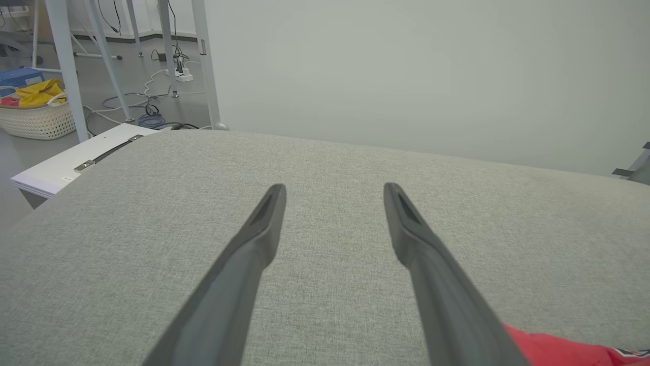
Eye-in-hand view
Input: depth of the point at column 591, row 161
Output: Roughly 648 mm.
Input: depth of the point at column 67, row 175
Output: Roughly 571 mm.
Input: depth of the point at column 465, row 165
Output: Roughly 414 mm.
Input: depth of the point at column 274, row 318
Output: Roughly 189 mm.
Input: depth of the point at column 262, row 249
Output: Roughly 77 mm.
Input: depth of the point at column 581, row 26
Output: Roughly 470 mm.
